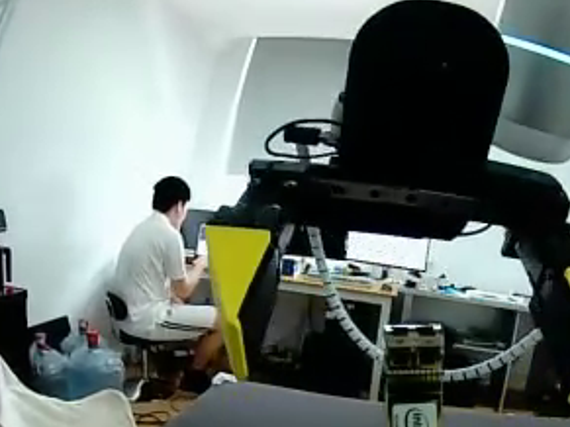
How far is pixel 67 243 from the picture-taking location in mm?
2264

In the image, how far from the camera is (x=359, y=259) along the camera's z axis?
2739 mm

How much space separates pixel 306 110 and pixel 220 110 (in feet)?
2.478

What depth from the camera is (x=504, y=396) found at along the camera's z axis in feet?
7.442

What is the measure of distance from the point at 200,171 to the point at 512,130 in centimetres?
326.6

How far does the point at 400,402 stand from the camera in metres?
0.095

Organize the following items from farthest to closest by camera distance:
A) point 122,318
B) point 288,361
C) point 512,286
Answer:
point 288,361
point 512,286
point 122,318

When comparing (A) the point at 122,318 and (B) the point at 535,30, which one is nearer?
(B) the point at 535,30

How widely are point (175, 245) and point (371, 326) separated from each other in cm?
120.2

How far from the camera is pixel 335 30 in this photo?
119.90 inches

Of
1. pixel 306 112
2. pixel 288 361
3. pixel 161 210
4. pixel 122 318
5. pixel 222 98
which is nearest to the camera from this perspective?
pixel 122 318

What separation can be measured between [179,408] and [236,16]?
9.132ft

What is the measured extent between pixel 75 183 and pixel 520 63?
2509 mm

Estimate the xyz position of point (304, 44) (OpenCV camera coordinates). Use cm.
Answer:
(6.9, -140.8, 323.8)

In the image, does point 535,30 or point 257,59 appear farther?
point 257,59

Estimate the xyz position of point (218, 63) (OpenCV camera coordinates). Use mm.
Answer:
(-655, -1336, 3492)

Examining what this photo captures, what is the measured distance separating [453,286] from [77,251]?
2.455 meters

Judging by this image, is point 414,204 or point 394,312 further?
point 394,312

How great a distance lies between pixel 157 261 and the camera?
2.139 metres

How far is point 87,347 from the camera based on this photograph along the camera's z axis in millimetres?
1747

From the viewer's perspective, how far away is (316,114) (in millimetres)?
3139

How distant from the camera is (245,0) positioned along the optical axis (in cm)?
280.1

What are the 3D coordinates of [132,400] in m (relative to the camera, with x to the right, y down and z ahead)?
(-0.937, 0.966, 2.086)
